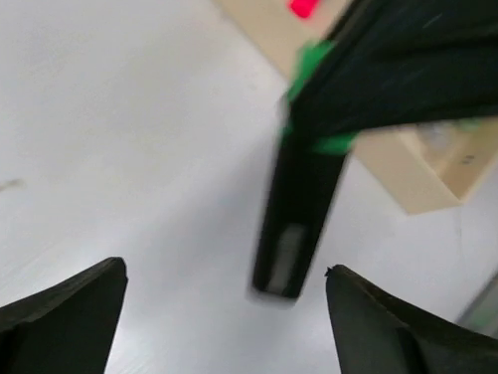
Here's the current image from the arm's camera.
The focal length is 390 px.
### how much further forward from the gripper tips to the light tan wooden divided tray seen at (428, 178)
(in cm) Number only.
17.6

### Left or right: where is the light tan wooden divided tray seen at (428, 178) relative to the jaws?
right

